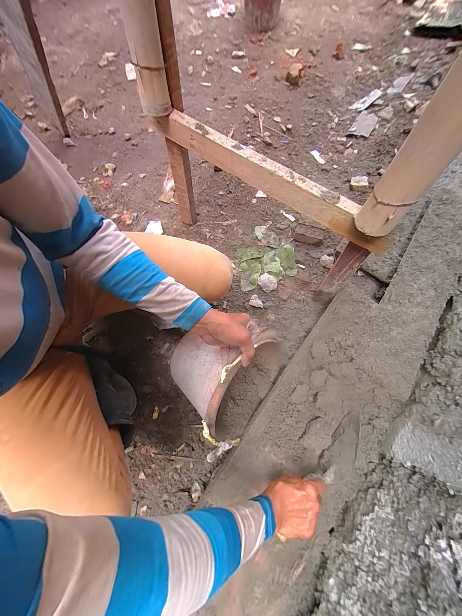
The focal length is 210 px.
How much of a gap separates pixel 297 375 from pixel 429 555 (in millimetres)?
329

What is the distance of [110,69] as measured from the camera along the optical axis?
113.5cm

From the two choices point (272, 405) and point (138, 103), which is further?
point (138, 103)

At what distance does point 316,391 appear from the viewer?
503mm

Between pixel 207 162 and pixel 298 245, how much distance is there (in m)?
0.544

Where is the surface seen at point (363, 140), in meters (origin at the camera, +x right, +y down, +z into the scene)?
(0.615, -0.778, 0.964)

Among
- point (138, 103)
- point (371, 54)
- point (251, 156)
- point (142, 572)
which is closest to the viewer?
point (142, 572)

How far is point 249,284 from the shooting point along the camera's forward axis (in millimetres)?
726

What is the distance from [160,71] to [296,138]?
78.9 cm

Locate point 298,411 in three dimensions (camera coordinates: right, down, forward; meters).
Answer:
(0.164, 0.252, 0.504)

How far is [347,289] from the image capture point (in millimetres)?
583

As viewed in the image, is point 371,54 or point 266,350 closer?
point 266,350

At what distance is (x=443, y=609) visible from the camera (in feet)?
0.947

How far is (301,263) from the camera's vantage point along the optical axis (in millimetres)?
746

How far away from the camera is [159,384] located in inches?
25.29

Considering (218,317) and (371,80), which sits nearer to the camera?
(218,317)

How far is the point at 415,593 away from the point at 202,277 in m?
0.626

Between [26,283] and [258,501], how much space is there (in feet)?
1.635

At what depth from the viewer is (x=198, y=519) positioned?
0.299 metres

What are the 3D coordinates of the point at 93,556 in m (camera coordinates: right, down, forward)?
(-0.118, 0.213, 0.178)

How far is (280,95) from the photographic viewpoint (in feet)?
3.423

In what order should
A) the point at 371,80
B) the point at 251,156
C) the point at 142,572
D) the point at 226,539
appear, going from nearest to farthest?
the point at 142,572
the point at 226,539
the point at 251,156
the point at 371,80

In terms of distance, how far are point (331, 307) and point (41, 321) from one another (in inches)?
23.96
